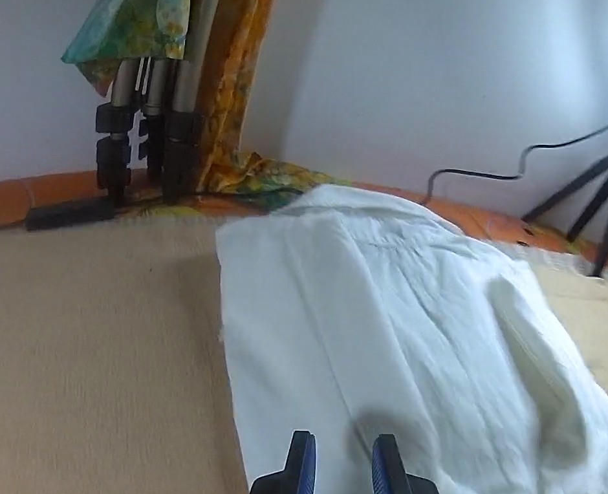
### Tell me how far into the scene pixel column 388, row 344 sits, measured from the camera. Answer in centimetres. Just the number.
16.8

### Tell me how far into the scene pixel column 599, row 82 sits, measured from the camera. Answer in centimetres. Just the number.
33.7

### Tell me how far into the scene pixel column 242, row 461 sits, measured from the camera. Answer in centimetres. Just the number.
14.9

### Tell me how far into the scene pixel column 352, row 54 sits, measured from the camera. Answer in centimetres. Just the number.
31.4

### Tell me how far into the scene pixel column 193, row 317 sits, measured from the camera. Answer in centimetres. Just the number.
20.8

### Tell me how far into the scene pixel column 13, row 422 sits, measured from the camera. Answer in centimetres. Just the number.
13.3

